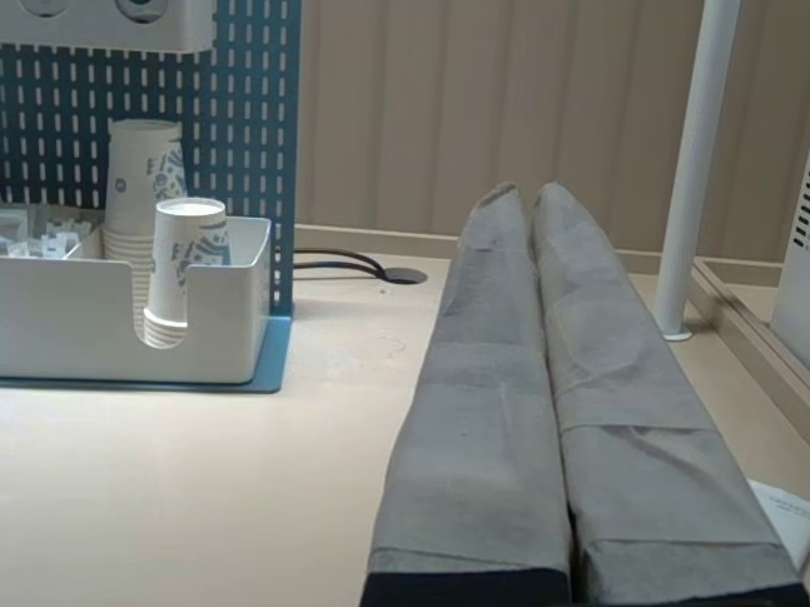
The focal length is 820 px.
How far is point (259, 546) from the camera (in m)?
0.48
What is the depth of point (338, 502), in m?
0.53
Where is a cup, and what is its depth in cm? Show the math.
Position in the image: (192, 224)
Endpoints: (153, 256), (227, 264)
Size in pixels = √((227 − 153)² + (264 − 256)²) = 74 px
Actual size ≈ 5.5 cm
Depth = focal length × actual size / size in pixels = 820 × 5.5 / 74 = 60.9 cm
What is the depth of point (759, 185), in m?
1.02
